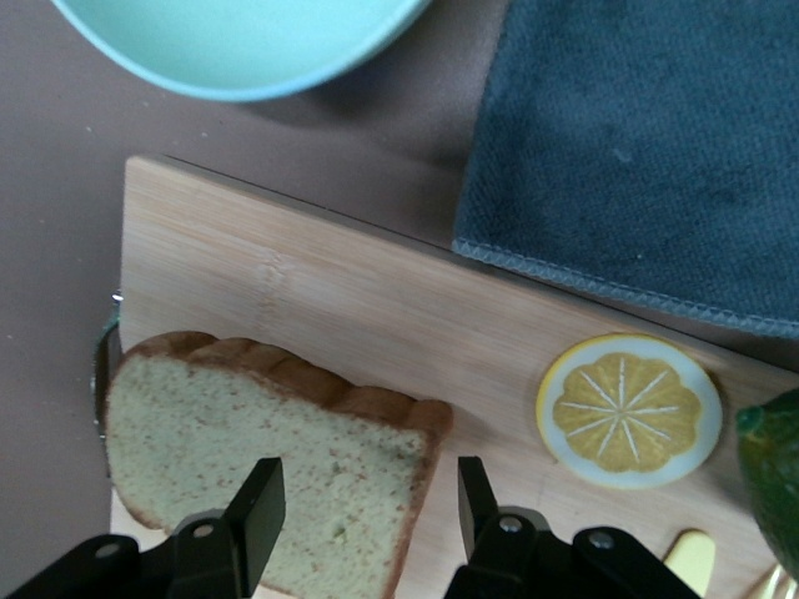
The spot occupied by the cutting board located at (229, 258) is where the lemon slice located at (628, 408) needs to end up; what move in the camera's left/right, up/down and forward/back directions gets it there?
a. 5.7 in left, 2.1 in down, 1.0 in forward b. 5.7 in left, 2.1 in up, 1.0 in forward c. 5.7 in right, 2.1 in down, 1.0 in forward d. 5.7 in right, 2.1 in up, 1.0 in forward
b
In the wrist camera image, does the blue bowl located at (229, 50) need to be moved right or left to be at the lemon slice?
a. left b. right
b
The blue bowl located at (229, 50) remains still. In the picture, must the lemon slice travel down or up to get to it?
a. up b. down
a
